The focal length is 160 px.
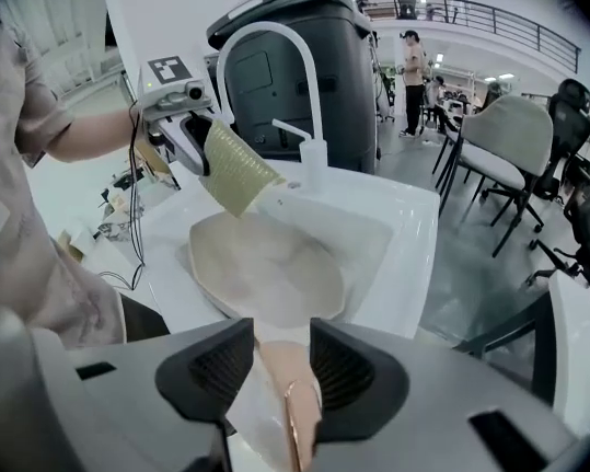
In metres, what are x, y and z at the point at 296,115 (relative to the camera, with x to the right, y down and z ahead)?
(0.010, -0.403, 0.487)

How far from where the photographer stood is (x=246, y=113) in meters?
0.536

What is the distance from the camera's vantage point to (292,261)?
1.305ft

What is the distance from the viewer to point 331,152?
0.545m

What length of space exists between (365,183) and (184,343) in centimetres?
38.9

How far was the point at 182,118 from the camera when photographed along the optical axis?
16.6 cm

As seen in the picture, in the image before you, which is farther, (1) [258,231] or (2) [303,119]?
(2) [303,119]

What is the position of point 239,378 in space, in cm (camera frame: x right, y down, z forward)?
(-3.3, 8.8, 7.9)

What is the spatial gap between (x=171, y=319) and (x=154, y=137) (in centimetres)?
26.8

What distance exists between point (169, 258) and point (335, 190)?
0.380m

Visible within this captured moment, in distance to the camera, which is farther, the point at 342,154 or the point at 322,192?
the point at 342,154

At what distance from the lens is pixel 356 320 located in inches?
6.74

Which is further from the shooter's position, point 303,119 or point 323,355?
point 303,119

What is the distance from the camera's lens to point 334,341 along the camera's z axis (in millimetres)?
71

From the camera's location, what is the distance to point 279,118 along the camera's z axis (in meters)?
0.511

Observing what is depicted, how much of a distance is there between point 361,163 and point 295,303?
546 millimetres

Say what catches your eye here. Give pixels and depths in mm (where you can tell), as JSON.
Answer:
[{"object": "black bin", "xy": [299, 58]}, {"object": "handle", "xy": [288, 382], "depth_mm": 111}, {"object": "scrubber", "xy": [238, 169], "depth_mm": 157}, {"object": "pan", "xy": [265, 267], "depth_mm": 378}]

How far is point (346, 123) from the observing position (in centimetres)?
47.1
